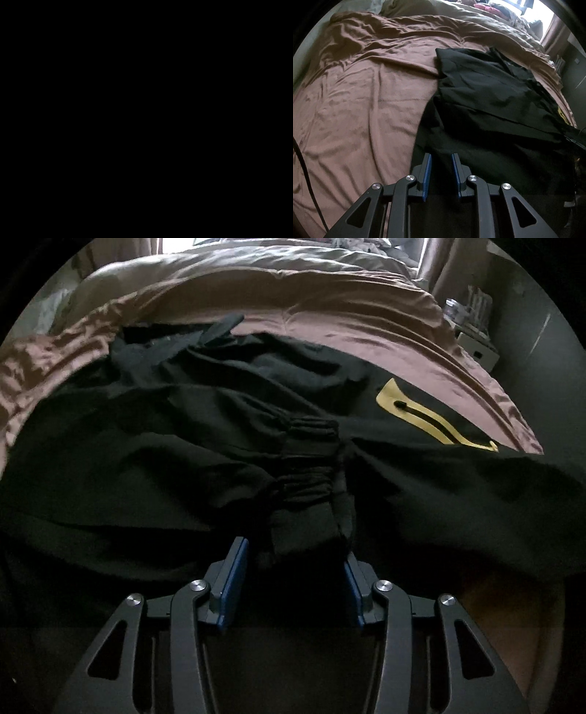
<question>Quick one: depth of pixel (260, 292)?
a: 1761 millimeters
b: 377 millimeters
c: 815 millimeters
d: 175 millimeters</question>
<answer>b</answer>
<question>Tell me how far into the scene pixel (410, 309) sits, measured from the camera.
a: 257 millimeters
b: 370 millimeters</question>
<answer>b</answer>
<question>Is pixel (201, 299) nearer than 800 millimeters to the camera or not?
a: Yes
b: No</question>
<answer>a</answer>
<question>I want to know how far pixel (397, 302) is from pixel (216, 292).
a: 202 millimeters
b: 417 millimeters</question>
<answer>b</answer>
<question>how far pixel (201, 299) from pixel (328, 288)
a: 1340 millimeters
b: 2866 millimeters
c: 626 millimeters
d: 293 millimeters</question>
<answer>d</answer>
